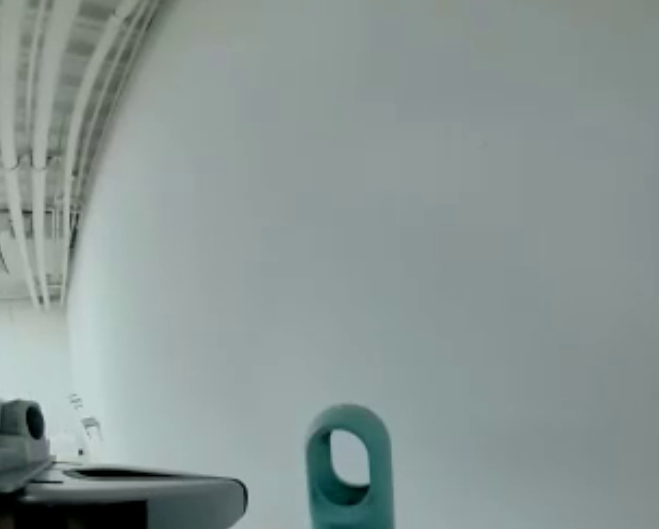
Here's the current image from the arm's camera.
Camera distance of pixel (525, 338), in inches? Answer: Depth: 7.0 inches.
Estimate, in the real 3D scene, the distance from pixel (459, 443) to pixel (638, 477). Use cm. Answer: Approximately 11.7 centimetres.
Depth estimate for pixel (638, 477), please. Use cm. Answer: 10.9 centimetres, roughly.
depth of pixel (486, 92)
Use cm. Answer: 22.4 centimetres, roughly.
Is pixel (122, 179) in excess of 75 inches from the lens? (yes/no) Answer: no
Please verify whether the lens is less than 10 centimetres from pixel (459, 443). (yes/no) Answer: no
